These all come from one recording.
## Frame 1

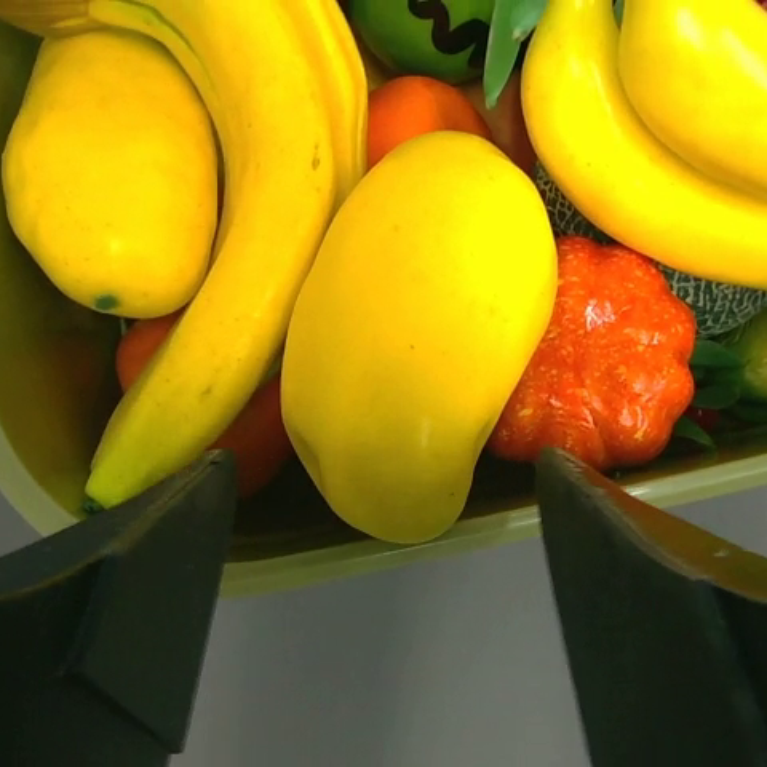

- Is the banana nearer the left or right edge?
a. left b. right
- a
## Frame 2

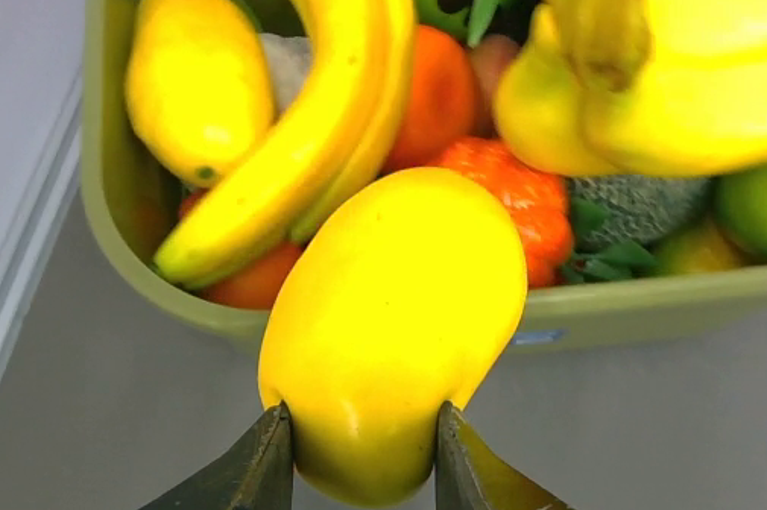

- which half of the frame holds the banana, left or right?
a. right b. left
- b
